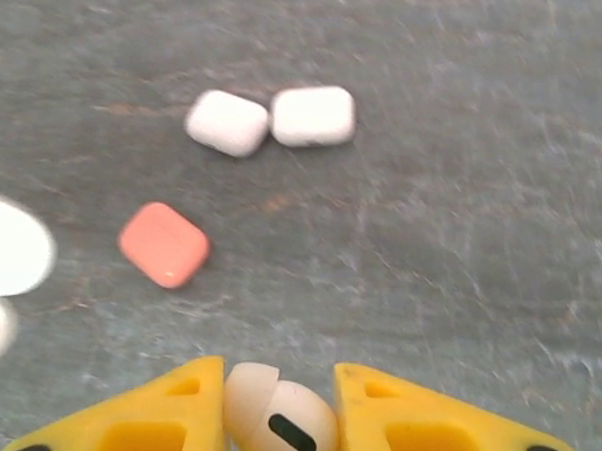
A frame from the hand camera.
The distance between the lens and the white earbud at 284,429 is 3.3 inches.
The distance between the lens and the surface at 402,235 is 13.9 inches.
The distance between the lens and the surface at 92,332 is 14.0 inches.
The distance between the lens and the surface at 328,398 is 12.5 inches.
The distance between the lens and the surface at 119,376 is 13.4 inches.
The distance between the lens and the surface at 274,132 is 15.2 inches.
